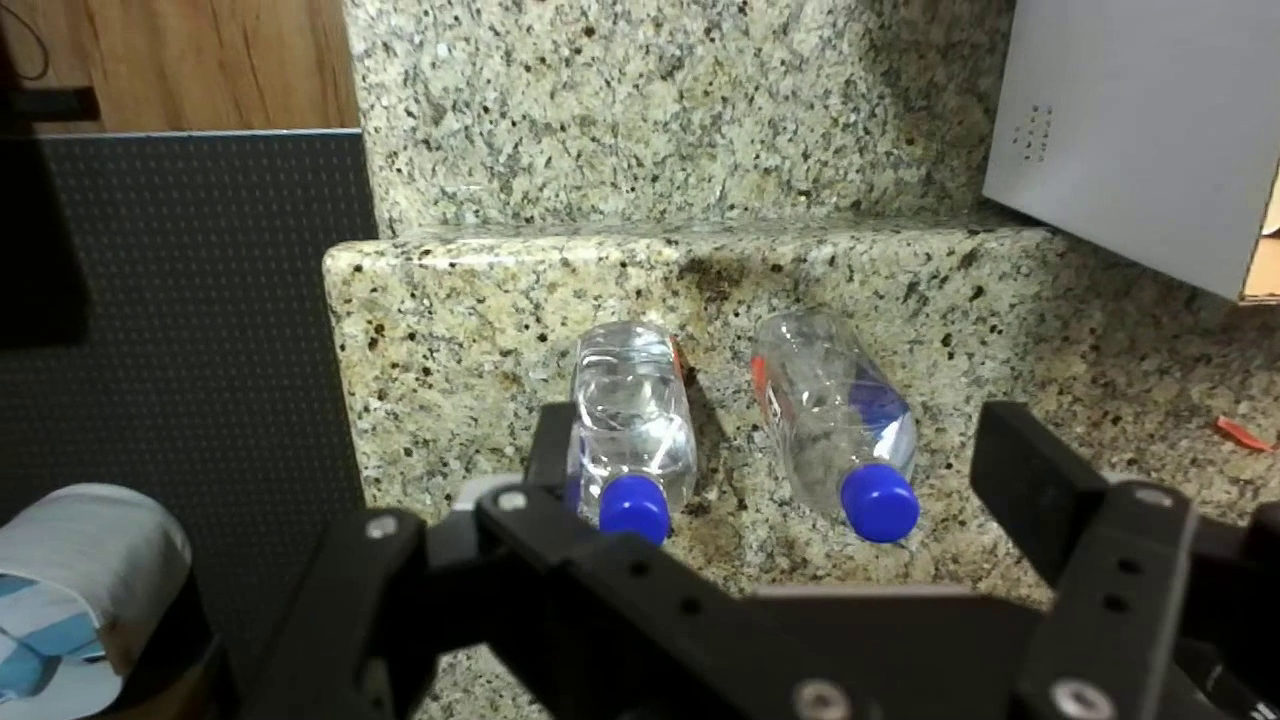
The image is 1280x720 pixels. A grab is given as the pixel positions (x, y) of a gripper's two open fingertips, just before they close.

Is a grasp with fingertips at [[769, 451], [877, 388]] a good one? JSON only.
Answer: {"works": false, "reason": "misses"}

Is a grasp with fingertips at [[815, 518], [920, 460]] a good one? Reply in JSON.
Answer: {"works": true}

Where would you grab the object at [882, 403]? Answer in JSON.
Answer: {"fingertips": [[801, 512], [927, 454]]}

